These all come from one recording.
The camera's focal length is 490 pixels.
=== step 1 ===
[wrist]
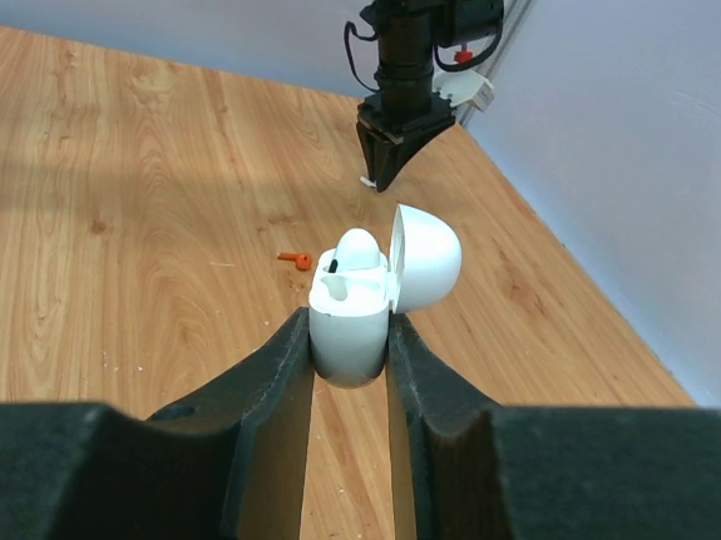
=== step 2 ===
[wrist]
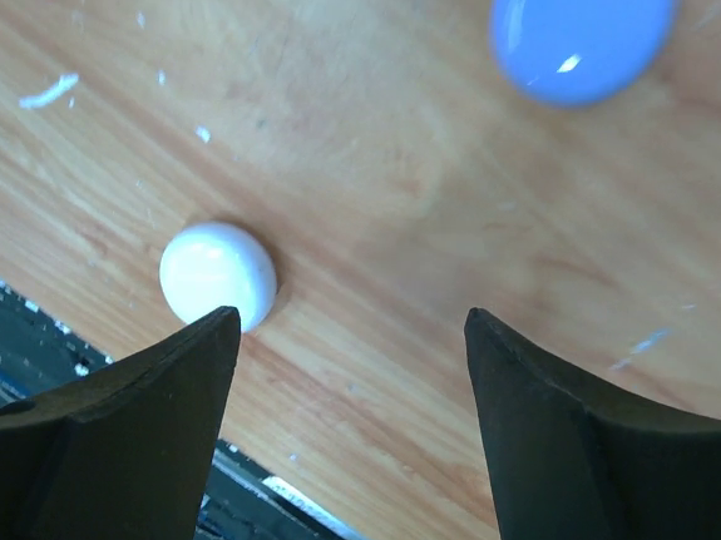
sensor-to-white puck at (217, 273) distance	20 cm
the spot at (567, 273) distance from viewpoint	18 cm
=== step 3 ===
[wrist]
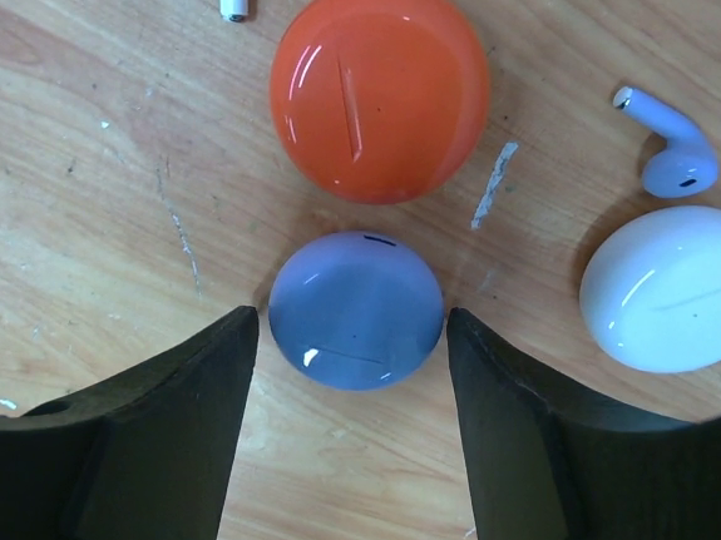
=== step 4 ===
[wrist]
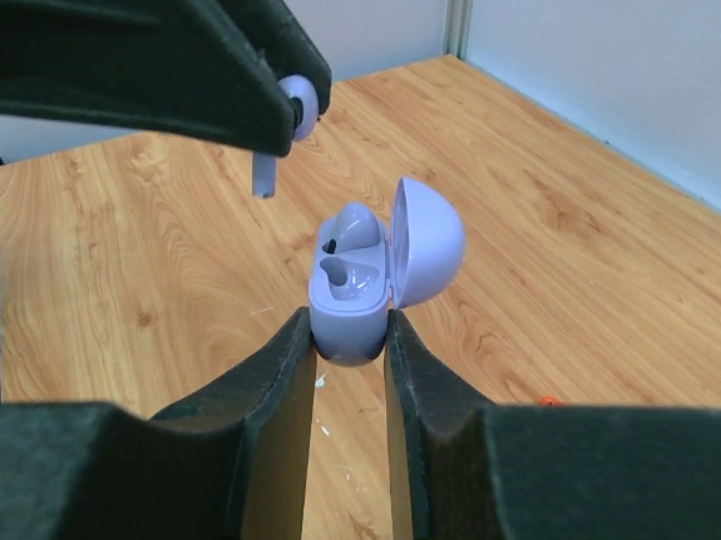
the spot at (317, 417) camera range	37 cm
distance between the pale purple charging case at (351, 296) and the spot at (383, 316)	1 cm
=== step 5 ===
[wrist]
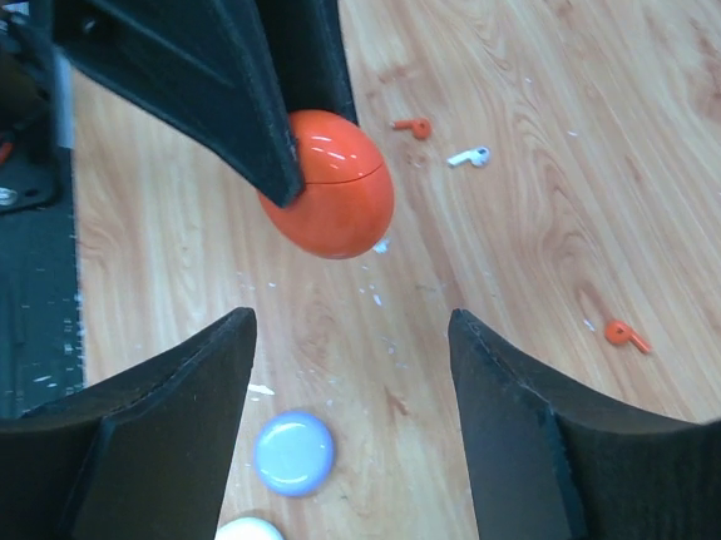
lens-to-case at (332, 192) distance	14 cm
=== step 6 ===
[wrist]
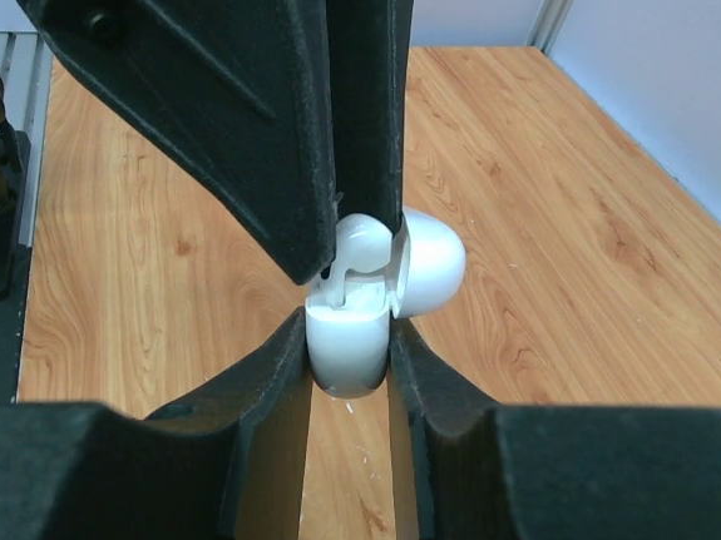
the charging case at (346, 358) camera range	11 cm
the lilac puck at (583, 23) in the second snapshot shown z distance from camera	13 cm
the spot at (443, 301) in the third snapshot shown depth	15 cm
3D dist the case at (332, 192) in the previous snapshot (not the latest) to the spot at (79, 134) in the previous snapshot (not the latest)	37 cm
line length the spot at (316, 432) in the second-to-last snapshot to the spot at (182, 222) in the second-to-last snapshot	19 cm
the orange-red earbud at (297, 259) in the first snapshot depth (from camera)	46 cm
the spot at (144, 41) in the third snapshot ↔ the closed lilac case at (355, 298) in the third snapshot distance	8 cm
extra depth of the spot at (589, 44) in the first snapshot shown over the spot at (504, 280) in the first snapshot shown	11 cm
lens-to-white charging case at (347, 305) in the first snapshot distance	12 cm
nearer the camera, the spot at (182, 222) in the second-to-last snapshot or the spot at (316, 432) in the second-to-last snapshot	The spot at (316, 432) in the second-to-last snapshot
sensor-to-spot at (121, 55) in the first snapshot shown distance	62 cm
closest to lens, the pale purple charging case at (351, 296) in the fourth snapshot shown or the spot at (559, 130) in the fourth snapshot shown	The pale purple charging case at (351, 296) in the fourth snapshot shown
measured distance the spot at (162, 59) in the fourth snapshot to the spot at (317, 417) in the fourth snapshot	31 cm
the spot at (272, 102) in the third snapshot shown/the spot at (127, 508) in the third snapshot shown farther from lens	The spot at (272, 102) in the third snapshot shown
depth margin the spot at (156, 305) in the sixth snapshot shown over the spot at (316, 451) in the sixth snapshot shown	5 cm
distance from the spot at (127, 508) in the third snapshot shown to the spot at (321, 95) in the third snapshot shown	8 cm
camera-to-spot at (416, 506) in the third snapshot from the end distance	6 cm
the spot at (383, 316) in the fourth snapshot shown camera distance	12 cm
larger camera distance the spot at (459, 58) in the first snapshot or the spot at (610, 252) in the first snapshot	The spot at (610, 252) in the first snapshot
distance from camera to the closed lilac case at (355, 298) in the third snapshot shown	13 cm
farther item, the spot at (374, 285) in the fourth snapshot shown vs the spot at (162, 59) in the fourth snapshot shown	The spot at (374, 285) in the fourth snapshot shown
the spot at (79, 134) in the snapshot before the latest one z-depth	42 cm
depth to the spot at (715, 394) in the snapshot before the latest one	33 cm
